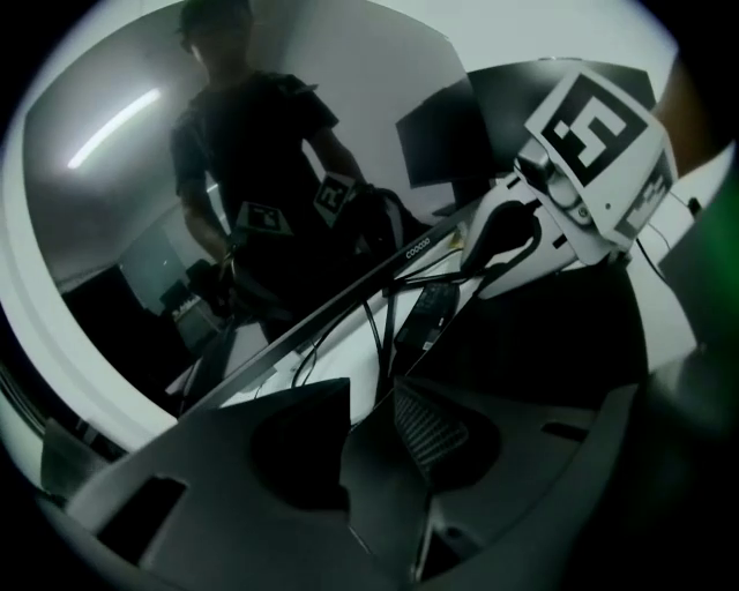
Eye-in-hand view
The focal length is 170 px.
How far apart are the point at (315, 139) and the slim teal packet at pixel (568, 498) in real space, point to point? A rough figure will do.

I can't tell, because I don't see any slim teal packet.

